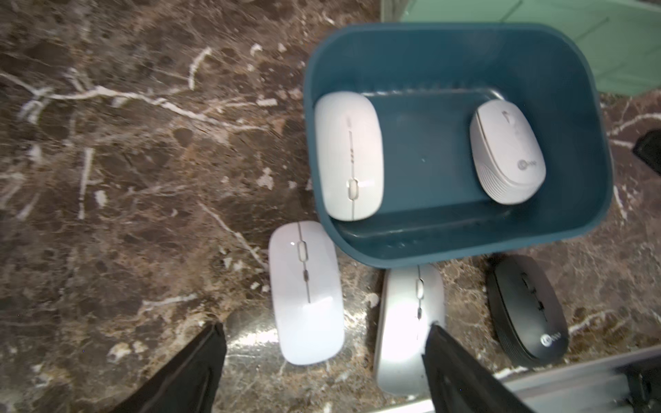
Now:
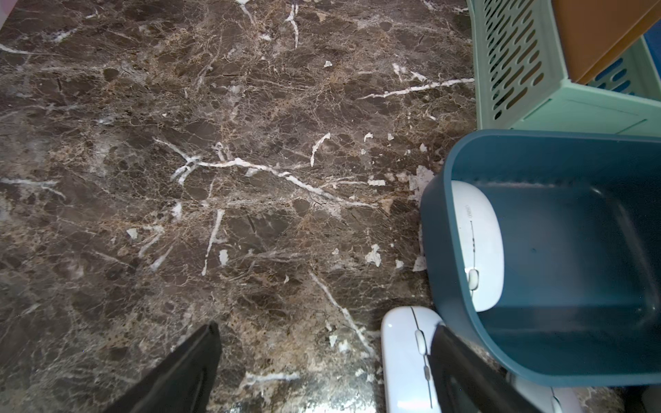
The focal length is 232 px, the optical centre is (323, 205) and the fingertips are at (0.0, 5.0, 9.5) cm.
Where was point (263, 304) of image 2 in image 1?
[152, 238]
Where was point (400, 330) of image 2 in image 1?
[284, 244]
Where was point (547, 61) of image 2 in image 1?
out of view
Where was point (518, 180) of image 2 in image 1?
[415, 87]
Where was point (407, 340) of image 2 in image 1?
[289, 252]
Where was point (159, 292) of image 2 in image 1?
[34, 241]
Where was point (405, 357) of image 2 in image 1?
[286, 266]
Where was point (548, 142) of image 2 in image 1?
[425, 36]
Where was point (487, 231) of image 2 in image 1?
[368, 140]
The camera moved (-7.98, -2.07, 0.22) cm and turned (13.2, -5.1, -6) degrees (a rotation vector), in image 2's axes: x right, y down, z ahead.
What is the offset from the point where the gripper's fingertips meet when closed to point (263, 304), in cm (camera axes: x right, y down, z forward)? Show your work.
Match in image 1: (152, 238)
Lens distortion: small
Corrected for the turn = (152, 238) rotated by (-13.2, 5.1, 6) degrees = (169, 274)
Disparity in x = 169 − 263 = -94 px
Pixels from centre = 169 − 323 = -154 px
Depth = (focal length × move right − pixels from centre × move ahead) ÷ disparity = (232 × (-7.98) − (-154) × 0.22) ÷ (-94) = (-1851.36 − (-33.88)) ÷ (-94) = -1817.48 ÷ (-94) = 19.3 cm
Right of the camera ≈ -5.0 cm
Down from the camera ≈ 7.7 cm
Offset = (right, down, depth) − fingertips = (-5.0, 7.7, 19.3) − (0.0, 5.0, 9.5) = (-5.0, 2.7, 9.8) cm
Between the fingers? no
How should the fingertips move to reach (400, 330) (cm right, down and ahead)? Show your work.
Match in image 1: (284, 244)
Lens distortion: small
Corrected for the turn = (284, 244) rotated by (-13.2, 5.1, 6) degrees = (296, 298)
Disparity in x = 296 − 400 = -104 px
Pixels from centre = 296 − 323 = -27 px
Depth = (focal length × move right − pixels from centre × move ahead) ÷ disparity = (232 × (-7.98) − (-27) × 0.22) ÷ (-104) = (-1851.36 − (-5.94)) ÷ (-104) = -1845.42 ÷ (-104) = 17.7 cm
Right of the camera ≈ 6.0 cm
Down from the camera ≈ 9.0 cm
Offset = (right, down, depth) − fingertips = (6.0, 9.0, 17.7) − (0.0, 5.0, 9.5) = (6.0, 4.0, 8.2) cm
Between the fingers? no
